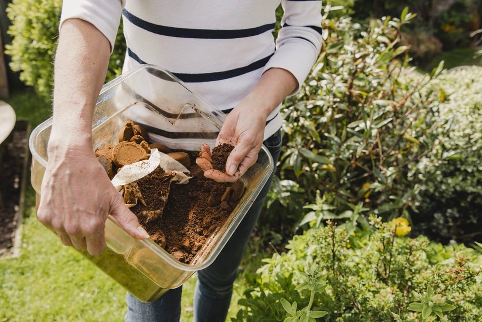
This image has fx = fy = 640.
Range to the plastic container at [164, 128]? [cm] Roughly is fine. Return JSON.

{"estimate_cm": 113}

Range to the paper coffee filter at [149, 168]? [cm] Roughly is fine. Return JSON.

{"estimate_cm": 100}

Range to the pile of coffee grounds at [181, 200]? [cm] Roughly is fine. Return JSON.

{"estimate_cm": 104}

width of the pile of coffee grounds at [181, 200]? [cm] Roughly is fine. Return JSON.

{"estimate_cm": 19}

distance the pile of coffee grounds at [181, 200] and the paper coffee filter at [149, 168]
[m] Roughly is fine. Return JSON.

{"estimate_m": 0.08}

